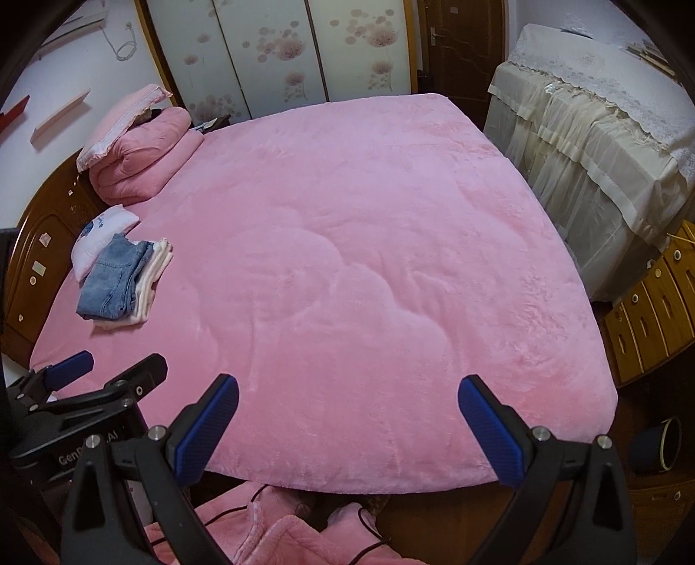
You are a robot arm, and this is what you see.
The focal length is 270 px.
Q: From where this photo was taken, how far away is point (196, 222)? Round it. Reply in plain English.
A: 28 inches from the camera.
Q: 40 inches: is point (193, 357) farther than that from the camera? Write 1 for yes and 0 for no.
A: 0
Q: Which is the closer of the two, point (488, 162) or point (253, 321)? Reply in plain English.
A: point (253, 321)
